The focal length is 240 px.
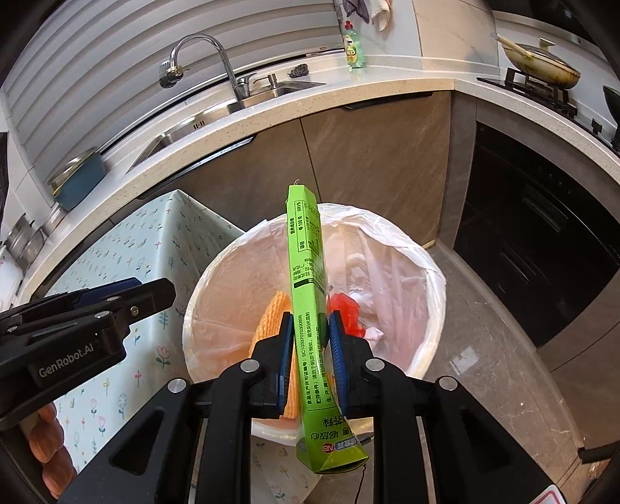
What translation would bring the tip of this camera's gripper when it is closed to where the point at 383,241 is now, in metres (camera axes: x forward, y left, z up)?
(0.109, -0.072, 0.056)

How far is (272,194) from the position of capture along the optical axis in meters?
0.567

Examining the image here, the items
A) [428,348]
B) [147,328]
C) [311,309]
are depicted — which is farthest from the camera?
[147,328]

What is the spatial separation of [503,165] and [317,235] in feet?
2.320

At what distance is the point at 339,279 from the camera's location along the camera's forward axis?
0.341m

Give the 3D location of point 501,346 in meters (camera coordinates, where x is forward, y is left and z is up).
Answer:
(0.682, -0.749, -0.336)

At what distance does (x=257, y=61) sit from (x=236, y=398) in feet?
3.760

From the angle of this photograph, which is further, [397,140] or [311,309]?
[397,140]

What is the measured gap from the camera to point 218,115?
753 millimetres

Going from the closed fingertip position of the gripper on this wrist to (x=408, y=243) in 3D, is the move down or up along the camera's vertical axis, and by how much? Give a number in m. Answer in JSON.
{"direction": "up", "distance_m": 0.053}

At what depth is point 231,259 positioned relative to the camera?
279mm

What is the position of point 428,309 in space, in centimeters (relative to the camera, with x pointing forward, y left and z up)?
(17.9, -9.7, -4.1)

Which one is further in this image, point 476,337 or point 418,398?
point 476,337

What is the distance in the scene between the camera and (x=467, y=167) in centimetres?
64.2

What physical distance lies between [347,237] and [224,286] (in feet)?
0.522

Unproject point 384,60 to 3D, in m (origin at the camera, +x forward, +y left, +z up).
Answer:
(0.658, -0.284, 0.777)

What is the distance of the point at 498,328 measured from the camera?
72.8 cm

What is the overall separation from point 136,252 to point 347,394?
1.214 feet

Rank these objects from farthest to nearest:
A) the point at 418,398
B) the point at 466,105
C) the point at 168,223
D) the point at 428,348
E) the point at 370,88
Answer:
the point at 466,105 > the point at 370,88 > the point at 168,223 > the point at 428,348 > the point at 418,398

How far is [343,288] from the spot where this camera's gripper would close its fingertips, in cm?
22.7

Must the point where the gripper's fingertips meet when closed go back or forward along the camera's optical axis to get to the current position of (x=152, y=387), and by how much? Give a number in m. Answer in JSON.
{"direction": "forward", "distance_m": 0.028}

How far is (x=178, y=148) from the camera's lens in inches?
15.66

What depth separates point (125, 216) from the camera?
428mm

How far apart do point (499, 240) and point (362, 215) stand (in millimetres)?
710

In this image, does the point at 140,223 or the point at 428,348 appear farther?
the point at 140,223

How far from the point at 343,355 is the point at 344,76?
770 mm

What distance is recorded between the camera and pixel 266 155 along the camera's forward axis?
19.38 inches
